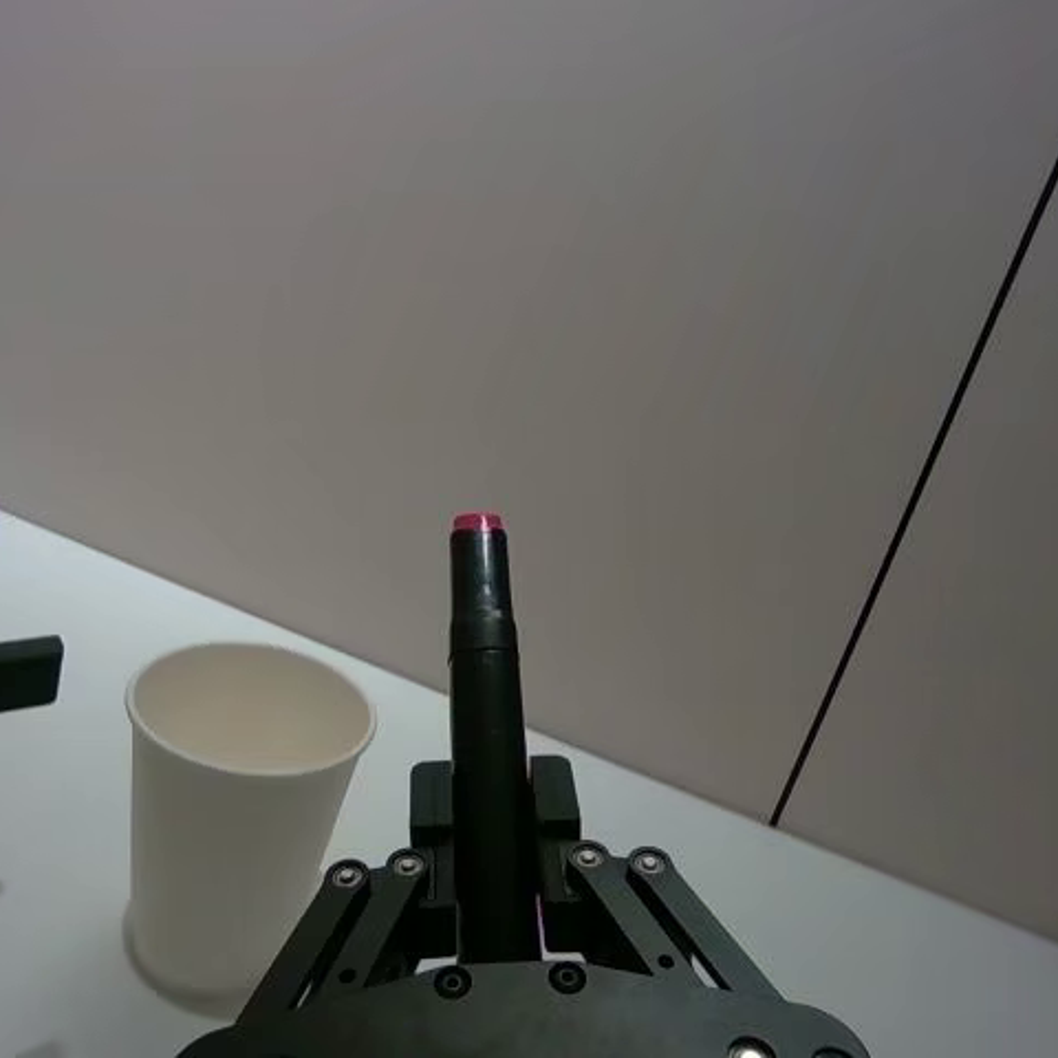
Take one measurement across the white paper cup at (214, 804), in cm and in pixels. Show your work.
Physical size ≈ 12.9 cm
Edges: (147, 976), (277, 645)
Size in the image = √((277 - 147)² + (976 - 645)²) = 356 px
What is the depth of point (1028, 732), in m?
0.457
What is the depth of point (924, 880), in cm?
49.4
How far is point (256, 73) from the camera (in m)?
0.508
